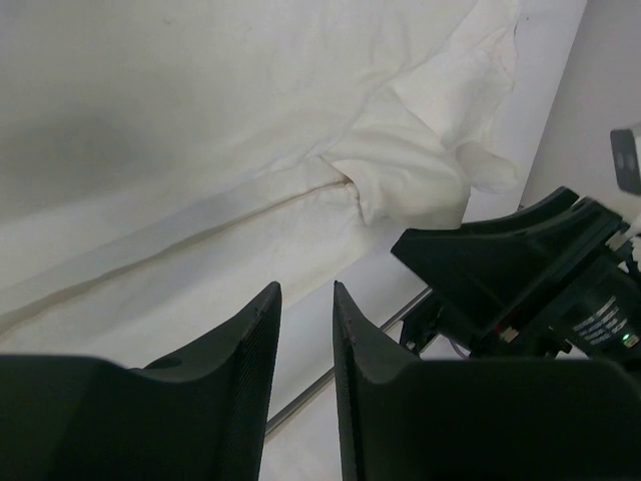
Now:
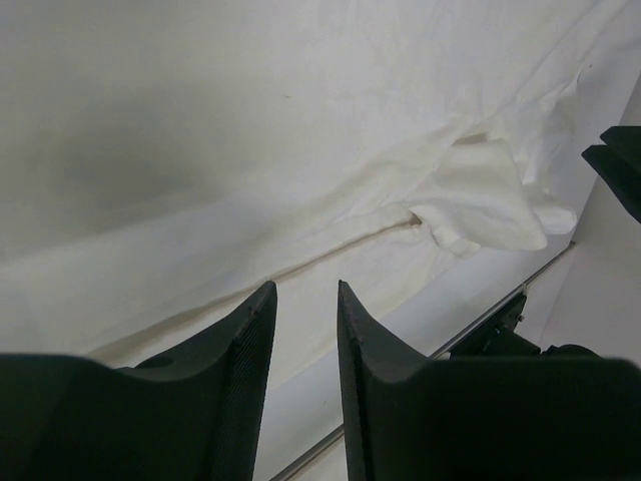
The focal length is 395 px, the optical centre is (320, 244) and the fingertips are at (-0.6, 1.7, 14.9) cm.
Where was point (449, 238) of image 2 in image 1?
[378, 204]
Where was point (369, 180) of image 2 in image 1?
[290, 131]
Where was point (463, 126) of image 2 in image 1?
[390, 73]
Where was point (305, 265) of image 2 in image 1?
[224, 228]
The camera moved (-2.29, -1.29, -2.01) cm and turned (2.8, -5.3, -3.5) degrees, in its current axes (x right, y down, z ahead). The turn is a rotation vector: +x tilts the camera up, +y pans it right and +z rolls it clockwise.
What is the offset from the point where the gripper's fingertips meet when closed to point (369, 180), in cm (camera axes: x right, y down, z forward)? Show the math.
Same point in image 1: (290, 131)
Lens distortion: small
Without the rotation = (290, 131) rotated by (-2.8, 5.3, 3.5) degrees = (333, 151)
Shift in x = 333 - 369 = -36 px
Pixels from centre = 333 - 320 = 13 px
Depth = (focal length · move right - pixels from centre · move ahead) / shift = (395 · (-2.29) - 13 · (-2.01)) / (-36) = (-904.55 - (-26.13)) / (-36) = -878.42 / (-36) = 24.4 cm
Right of the camera = (x - centre x) · depth / focal length = (369 - 320) · 24.4 / 395 = 3.0 cm
Down from the camera = (y - centre y) · depth / focal length = (180 - 244) · 24.4 / 395 = -4.0 cm
Offset = (right, down, depth) - fingertips = (3.0, -4.0, 24.4) - (-0.6, 1.7, 14.9) = (3.6, -5.7, 9.5) cm
If I closed now, would that point be between the fingertips? no
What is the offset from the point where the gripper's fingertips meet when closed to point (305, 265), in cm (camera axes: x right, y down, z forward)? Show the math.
Same point in image 1: (224, 228)
Lens distortion: small
Without the rotation = (224, 228) rotated by (-2.8, 5.3, 3.5) degrees = (263, 243)
Shift in x = 263 - 305 = -42 px
Pixels from centre = 263 - 320 = -57 px
Depth = (focal length · move right - pixels from centre · move ahead) / shift = (395 · (-2.29) - (-57) · (-2.01)) / (-42) = (-904.55 - 114.57) / (-42) = -1019.12 / (-42) = 24.3 cm
Right of the camera = (x - centre x) · depth / focal length = (305 - 320) · 24.3 / 395 = -0.9 cm
Down from the camera = (y - centre y) · depth / focal length = (265 - 244) · 24.3 / 395 = 1.3 cm
Offset = (right, down, depth) - fingertips = (-0.9, 1.3, 24.3) - (-0.6, 1.7, 14.9) = (-0.3, -0.4, 9.4) cm
If I closed now, would that point be between the fingertips? no
